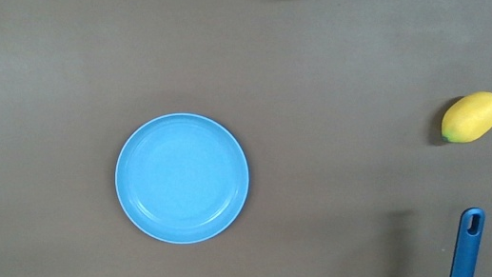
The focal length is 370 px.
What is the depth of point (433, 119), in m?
0.55
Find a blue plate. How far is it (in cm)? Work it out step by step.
Location: (182, 177)
Endpoints: (114, 178), (249, 178)
Apparent size = 249 - 114 = 135 px
Physical size ≈ 20.0 cm
Distance = focal length × physical size / apparent size = 370 × 20.0 / 135 = 54.8 cm
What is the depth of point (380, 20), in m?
0.53
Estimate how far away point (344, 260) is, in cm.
59.0
